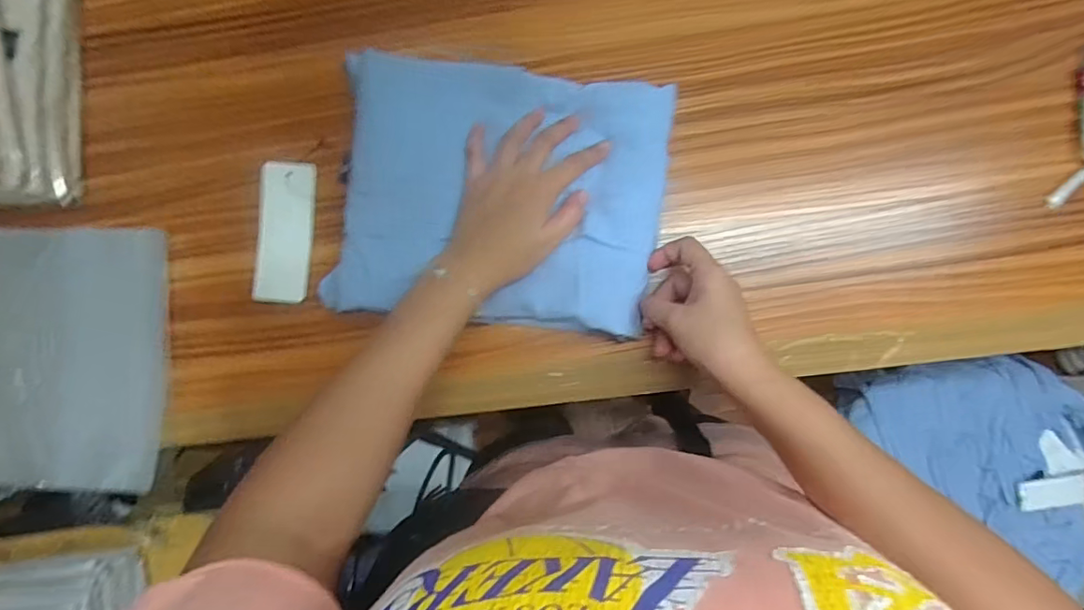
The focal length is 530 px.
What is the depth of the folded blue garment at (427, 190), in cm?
42.8
